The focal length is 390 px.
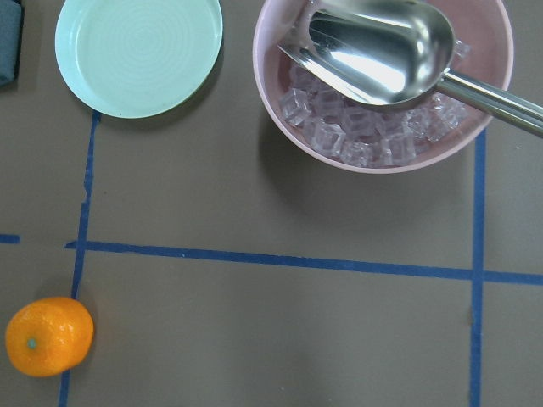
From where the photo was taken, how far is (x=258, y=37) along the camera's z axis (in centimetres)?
32.5

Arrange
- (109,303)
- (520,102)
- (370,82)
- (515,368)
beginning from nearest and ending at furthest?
(520,102)
(370,82)
(515,368)
(109,303)

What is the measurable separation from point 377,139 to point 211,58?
200 millimetres

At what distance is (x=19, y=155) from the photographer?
43.9 cm

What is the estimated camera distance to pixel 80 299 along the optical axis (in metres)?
0.416

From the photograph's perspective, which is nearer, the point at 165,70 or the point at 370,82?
the point at 370,82

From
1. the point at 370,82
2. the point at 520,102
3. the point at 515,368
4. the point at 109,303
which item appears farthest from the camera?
the point at 109,303

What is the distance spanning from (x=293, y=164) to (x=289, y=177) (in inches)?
0.58

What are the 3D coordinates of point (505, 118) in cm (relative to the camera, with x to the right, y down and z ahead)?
(16.6, -6.0, 27.9)

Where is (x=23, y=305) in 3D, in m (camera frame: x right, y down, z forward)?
(-0.269, 0.112, 0.422)

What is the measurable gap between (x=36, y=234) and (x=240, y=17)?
12.83 inches

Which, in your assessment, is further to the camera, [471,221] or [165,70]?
[165,70]

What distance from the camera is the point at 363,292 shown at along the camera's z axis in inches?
15.21

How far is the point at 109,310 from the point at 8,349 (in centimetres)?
9.3

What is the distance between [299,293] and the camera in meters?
0.392

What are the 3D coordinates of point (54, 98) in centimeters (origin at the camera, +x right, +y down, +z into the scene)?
(-24.6, -11.7, 44.2)

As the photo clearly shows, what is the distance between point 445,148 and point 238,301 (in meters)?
0.240

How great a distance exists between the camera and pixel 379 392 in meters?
0.376

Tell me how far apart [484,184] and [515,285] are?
10.0cm

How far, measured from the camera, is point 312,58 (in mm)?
329

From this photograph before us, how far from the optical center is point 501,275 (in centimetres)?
37.5

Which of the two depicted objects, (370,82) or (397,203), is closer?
(370,82)

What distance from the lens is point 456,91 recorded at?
29.2cm
